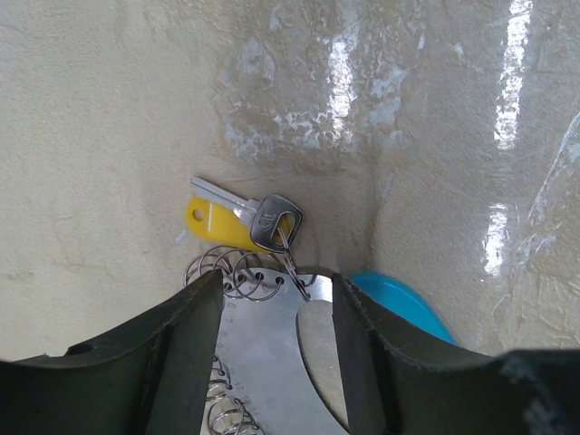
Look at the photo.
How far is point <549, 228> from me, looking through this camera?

0.132 m

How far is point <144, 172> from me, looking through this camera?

0.166 m

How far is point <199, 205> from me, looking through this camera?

0.163 m

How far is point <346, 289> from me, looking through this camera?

0.119 m

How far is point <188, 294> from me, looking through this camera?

0.112 m

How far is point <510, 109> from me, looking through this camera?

0.123 m

